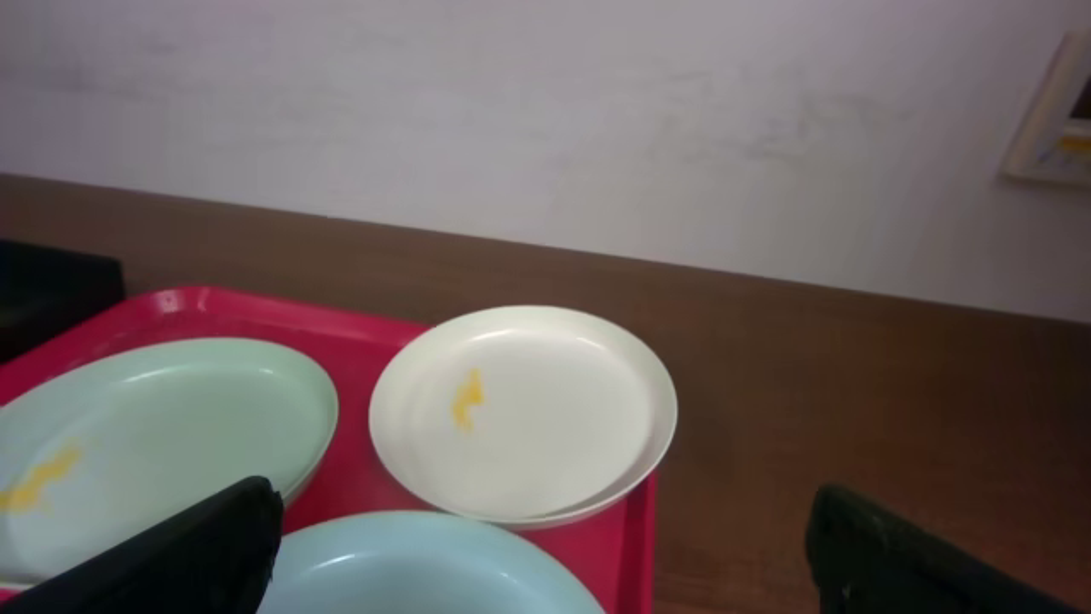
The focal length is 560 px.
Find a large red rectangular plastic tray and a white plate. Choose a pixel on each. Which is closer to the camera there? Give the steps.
Large red rectangular plastic tray: pixel (350, 341), depth ≈ 43.0 cm
White plate: pixel (524, 410), depth ≈ 35.8 cm
Comparison: 35.8 < 43.0
Closer to the camera: white plate
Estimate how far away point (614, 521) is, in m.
0.30
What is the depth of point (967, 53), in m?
0.49
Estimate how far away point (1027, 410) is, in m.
0.43
